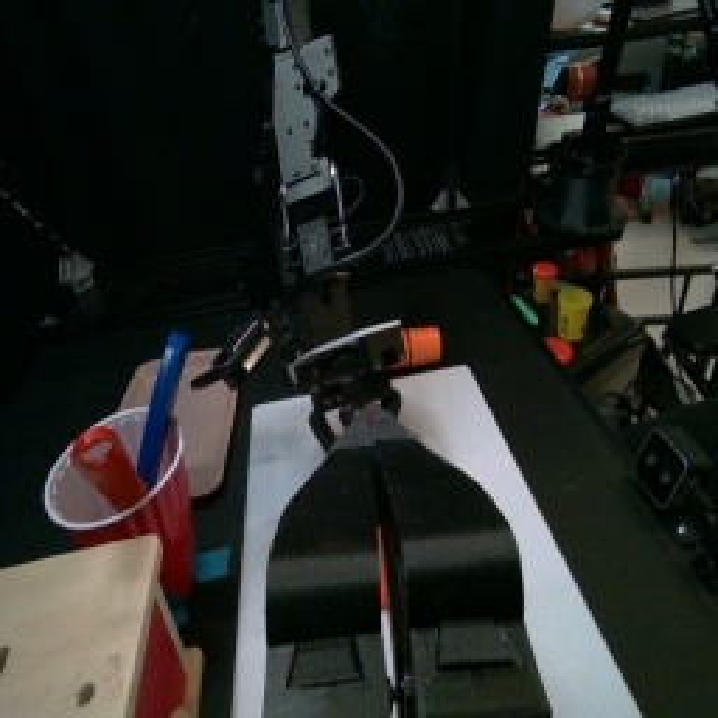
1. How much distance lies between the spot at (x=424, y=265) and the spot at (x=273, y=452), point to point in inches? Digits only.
13.9
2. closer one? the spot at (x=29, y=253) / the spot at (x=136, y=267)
spot at (x=29, y=253)
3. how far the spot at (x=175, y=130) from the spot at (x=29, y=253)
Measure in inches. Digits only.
10.6
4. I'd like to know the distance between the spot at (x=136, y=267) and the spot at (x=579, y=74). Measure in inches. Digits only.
57.4
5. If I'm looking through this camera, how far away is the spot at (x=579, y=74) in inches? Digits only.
57.8
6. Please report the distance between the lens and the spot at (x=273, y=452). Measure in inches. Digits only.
18.0
